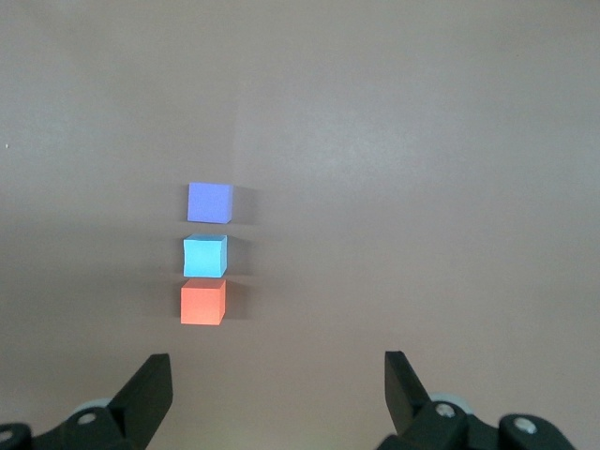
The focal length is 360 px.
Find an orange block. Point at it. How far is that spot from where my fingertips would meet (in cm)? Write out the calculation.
Where the fingertips would meet: at (278, 358), depth ≈ 16.4 cm
Orange block: at (202, 294), depth ≈ 57.9 cm
Ahead = object depth - fingertip depth = 57.9 - 16.4 = 41.5 cm
Right of the fingertips ≈ -14.8 cm
Down from the fingertips ≈ 4.9 cm
Distance = sqrt(ahead^2 + right^2 + down^2) = sqrt(41.5^2 + (-14.8)^2 + 4.9^2) = 44.3 cm
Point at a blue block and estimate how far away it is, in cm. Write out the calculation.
Pixel: (204, 252)
Edge pixels: (184, 255), (226, 255)
Span in pixels = 226 - 184 = 42 px
Real span ≈ 6.5 cm
Depth = focal length * real span / span in pixels = 360 * 6.5 / 42 = 55.7 cm
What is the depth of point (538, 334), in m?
0.676
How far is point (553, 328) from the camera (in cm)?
67.5
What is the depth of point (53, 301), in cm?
62.7
